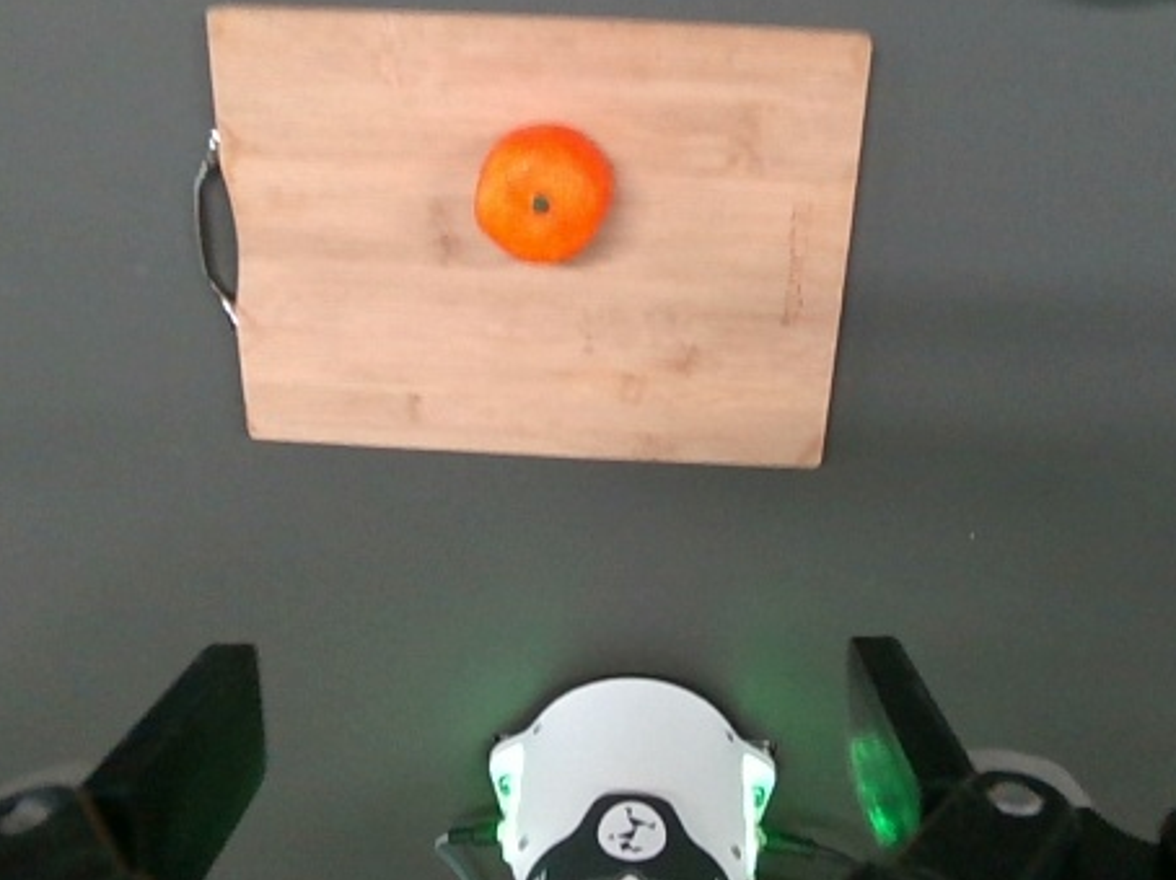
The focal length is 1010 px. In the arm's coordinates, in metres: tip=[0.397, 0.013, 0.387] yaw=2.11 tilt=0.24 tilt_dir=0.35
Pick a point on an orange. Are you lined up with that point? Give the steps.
Orange: pixel (542, 190)
Spot straight below the gripper: (633, 211)
Error right in the picture ~ -0.041 m
Error up in the picture ~ 0.022 m
Picture right, in the arm's axes = (cos(yaw), sin(yaw)) = (cos(2.11), sin(2.11)) = (-0.513, 0.858)
Picture up, in the arm's axes = (-sin(yaw), cos(yaw)) = (-0.858, -0.513)
Move = error right * picture right + error up * picture up = -0.041 * (-0.513, 0.858) + 0.022 * (-0.858, -0.513) = (0.002, -0.046) m
Target = tip + move = (0.397, 0.013) + (0.002, -0.046) = (0.399, -0.033) m
Distance to move = sqrt(0.002**2 + (-0.046)**2) = 0.046 m
Lined up (within 0.02 m)? 0.046 >= 0.02, so no
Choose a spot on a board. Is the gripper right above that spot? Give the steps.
Board: pixel (695, 342)
Spot straight below the gripper: (633, 211)
Error right in the picture ~ 0.032 m
Error up in the picture ~ -0.074 m
Picture right, in the arm's axes = (cos(yaw), sin(yaw)) = (cos(2.11), sin(2.11)) = (-0.513, 0.858)
Picture up, in the arm's axes = (-sin(yaw), cos(yaw)) = (-0.858, -0.513)
Move = error right * picture right + error up * picture up = 0.032 * (-0.513, 0.858) + (-0.074) * (-0.858, -0.513) = (0.047, 0.065) m
Target = tip + move = (0.397, 0.013) + (0.047, 0.065) = (0.444, 0.078) m
Distance to move = sqrt(0.047**2 + 0.065**2) = 0.080 m
Lined up (within 0.02 m)? 0.080 >= 0.02, so no
